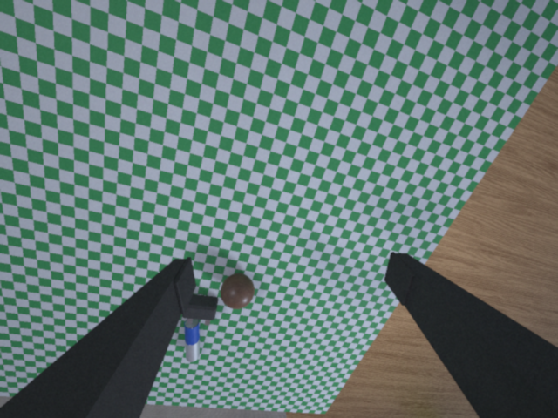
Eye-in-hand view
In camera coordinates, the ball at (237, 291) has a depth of 24 cm.
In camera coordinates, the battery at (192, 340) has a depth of 29 cm.
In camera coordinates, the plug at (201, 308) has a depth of 26 cm.
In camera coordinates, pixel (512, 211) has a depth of 130 cm.
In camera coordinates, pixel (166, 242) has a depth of 25 cm.
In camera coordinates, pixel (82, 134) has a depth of 20 cm.
